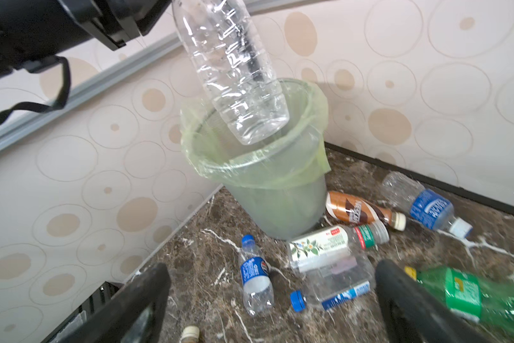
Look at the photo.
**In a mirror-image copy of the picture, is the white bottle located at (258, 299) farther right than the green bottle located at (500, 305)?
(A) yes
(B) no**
(A) yes

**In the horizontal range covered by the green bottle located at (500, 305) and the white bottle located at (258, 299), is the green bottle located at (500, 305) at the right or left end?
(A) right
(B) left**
(A) right

